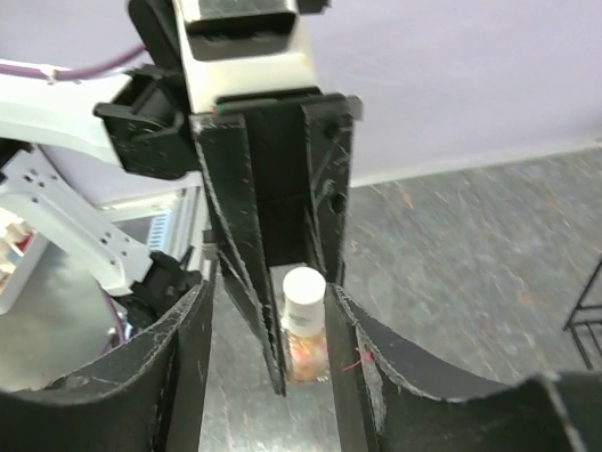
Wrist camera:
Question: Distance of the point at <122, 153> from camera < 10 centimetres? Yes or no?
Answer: No

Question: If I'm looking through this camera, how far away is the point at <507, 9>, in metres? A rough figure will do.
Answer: About 0.65 metres

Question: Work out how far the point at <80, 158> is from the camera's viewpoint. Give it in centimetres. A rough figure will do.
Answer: About 81 centimetres

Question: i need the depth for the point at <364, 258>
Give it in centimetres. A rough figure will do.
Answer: About 69 centimetres

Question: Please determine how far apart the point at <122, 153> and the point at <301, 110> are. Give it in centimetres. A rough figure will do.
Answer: About 19 centimetres

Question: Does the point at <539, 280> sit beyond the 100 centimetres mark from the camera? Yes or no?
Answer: No

